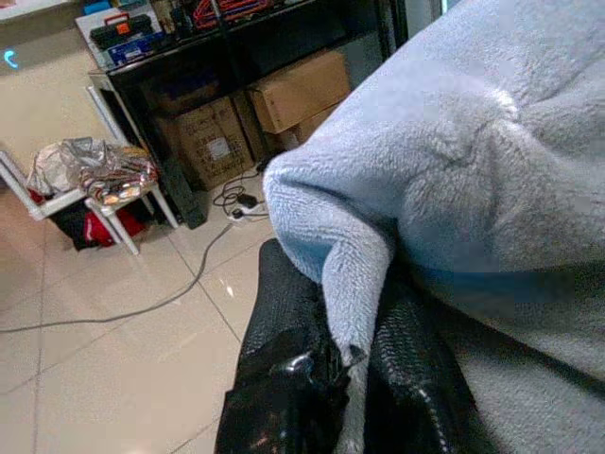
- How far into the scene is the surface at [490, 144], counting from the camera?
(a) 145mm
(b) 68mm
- (b) 68mm
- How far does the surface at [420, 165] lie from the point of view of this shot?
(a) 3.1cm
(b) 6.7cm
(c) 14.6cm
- (b) 6.7cm
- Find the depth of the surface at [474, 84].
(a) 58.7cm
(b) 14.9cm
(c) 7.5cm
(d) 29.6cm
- (c) 7.5cm
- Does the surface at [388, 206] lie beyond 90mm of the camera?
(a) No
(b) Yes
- (a) No
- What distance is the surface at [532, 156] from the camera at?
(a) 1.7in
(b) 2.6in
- (b) 2.6in
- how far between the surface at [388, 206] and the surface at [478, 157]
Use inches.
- 0.7in.
